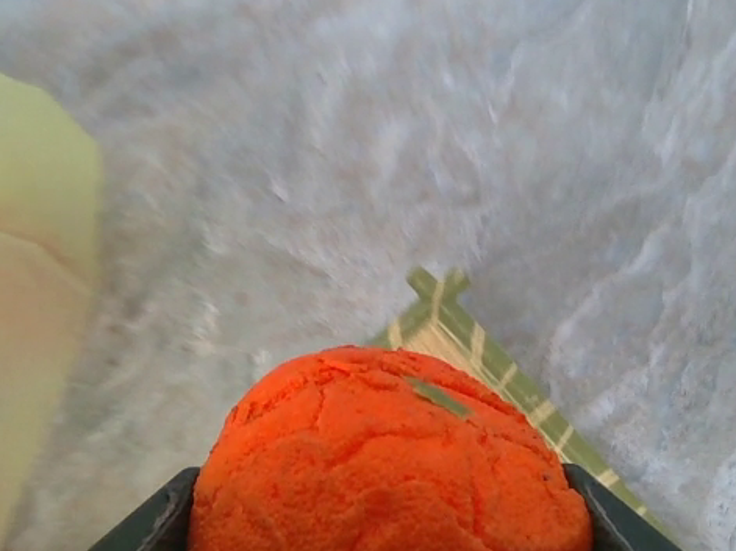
How far is the point at (125, 376) from me, looking through this camera? A rough figure will do.
288 millimeters.
What's the distance between the point at (197, 188) and the point at (350, 408)? A rough figure will do.
261 millimeters.
At what distance from the camera does the point at (350, 408) appear? A rough figure will do.
84 millimeters.
What's the depth of the point at (613, 184) in this frame? A rough figure will do.
259 millimeters.
The point at (197, 188) and the point at (710, 522): which of them is farther from the lens?
The point at (197, 188).
What is the true 3D distance from the point at (125, 376) to the point at (322, 242)? A rough figure will do.
113 millimeters.
What depth would a depth sensor at the camera report for the point at (322, 242)? A rough figure will do.
287 millimeters.
What depth does the camera see the point at (453, 10) at? A rough figure will do.
322 millimeters.
